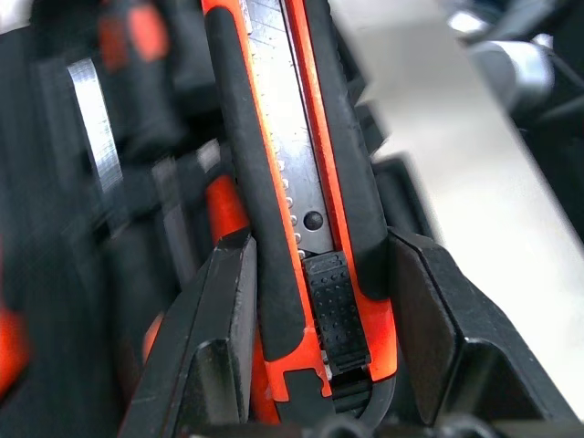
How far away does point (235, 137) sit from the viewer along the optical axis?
9.8 cm

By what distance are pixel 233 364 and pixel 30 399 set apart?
111mm

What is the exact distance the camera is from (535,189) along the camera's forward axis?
184 mm

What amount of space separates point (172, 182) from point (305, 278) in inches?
3.38

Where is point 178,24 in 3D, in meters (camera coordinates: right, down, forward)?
(-0.055, -0.097, 0.178)

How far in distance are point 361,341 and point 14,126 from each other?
0.563 ft

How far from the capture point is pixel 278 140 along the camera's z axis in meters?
0.101

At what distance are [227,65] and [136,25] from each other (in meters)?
0.112

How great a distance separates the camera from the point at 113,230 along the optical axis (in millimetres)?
147

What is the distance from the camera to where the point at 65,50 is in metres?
0.169

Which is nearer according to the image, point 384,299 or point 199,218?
point 384,299

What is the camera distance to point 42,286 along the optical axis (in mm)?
137

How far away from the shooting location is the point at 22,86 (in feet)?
0.535

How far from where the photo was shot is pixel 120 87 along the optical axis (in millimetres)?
168

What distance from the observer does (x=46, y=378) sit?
12.9 centimetres

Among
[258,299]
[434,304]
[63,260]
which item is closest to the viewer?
[434,304]

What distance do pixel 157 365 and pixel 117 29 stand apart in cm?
17.8

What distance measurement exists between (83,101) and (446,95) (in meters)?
0.185

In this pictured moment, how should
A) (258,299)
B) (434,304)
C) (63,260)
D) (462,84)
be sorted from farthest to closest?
(462,84), (63,260), (258,299), (434,304)

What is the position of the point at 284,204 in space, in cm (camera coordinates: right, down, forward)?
(-0.2, -0.4, 9.7)

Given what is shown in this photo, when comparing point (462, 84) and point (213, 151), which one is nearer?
point (213, 151)

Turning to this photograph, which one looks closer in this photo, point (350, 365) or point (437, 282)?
point (437, 282)

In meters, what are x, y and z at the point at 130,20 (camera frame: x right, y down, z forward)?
(-0.079, -0.100, 0.178)
